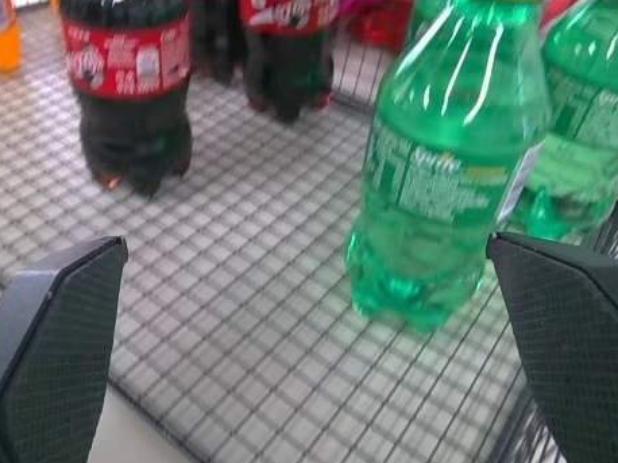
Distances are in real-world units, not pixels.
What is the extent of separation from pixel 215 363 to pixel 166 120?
13.2 cm

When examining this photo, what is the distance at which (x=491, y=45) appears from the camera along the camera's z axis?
0.573 ft

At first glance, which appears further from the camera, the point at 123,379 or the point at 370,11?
the point at 370,11

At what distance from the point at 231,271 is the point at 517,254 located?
0.607ft

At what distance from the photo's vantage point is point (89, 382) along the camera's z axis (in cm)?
8.0

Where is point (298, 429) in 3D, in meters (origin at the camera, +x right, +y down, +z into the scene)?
(-0.004, 0.077, 0.210)

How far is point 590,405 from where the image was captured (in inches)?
3.04

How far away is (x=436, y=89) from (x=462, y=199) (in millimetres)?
42

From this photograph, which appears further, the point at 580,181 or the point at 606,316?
the point at 580,181

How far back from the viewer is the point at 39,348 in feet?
0.210

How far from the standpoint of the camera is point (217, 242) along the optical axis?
28.0 centimetres

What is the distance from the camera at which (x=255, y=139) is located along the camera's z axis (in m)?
0.353

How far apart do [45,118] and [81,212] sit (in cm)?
10.5

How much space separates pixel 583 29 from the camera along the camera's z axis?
241 millimetres

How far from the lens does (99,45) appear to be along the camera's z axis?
23.7 centimetres

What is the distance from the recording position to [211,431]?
0.203 meters

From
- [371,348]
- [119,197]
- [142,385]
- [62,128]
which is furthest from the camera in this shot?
[62,128]

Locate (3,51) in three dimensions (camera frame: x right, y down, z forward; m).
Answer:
(-0.224, -0.132, 0.369)

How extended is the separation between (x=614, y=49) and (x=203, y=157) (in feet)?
0.721

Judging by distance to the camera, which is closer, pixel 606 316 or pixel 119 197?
pixel 606 316

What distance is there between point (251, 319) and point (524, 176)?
0.423ft

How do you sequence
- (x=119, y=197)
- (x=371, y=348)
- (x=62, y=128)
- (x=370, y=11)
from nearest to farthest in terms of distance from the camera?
(x=371, y=348)
(x=119, y=197)
(x=62, y=128)
(x=370, y=11)

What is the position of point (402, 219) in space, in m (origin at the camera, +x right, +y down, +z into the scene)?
(0.035, -0.005, 0.208)
